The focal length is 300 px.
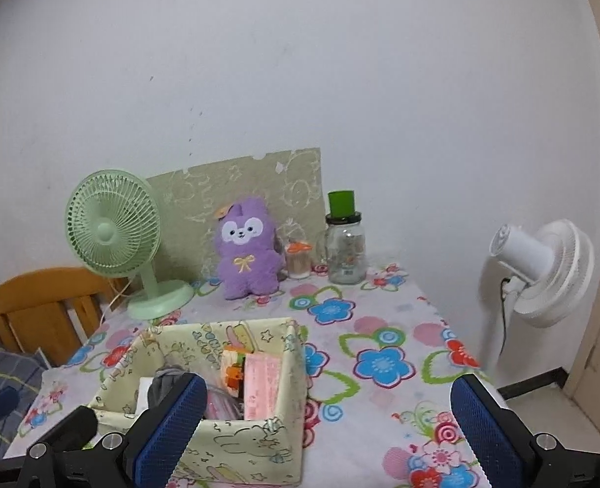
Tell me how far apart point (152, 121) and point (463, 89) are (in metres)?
0.789

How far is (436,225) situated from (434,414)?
1.875 feet

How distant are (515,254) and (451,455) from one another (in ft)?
1.798

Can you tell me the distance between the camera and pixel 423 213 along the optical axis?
737 millimetres

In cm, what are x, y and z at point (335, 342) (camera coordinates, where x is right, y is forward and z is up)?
(5.3, 43.8, -14.7)

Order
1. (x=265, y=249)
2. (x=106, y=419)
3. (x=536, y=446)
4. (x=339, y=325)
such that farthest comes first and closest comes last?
(x=265, y=249)
(x=339, y=325)
(x=106, y=419)
(x=536, y=446)

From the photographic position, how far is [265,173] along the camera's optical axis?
2.334ft

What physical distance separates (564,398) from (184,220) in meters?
1.695

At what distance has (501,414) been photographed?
0.221ft

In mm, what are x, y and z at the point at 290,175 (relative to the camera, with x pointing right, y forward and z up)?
(-24, 714, 164)

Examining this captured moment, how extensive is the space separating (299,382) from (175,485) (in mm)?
182

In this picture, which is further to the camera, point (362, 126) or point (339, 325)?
point (362, 126)

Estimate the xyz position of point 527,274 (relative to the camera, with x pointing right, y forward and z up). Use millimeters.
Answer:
(552, 589, -53)

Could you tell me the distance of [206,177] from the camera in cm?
71.0

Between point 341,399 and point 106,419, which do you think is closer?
point 106,419

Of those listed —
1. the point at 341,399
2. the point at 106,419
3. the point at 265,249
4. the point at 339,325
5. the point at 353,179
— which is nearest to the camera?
the point at 106,419

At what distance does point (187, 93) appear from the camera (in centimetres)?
64.8

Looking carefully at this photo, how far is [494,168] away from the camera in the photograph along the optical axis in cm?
69.7

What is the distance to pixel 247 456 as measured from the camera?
199 millimetres

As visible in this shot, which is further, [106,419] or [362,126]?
[362,126]

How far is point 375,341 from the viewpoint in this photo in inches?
16.77

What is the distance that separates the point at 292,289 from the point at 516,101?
81.4 centimetres

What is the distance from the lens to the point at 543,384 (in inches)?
37.81
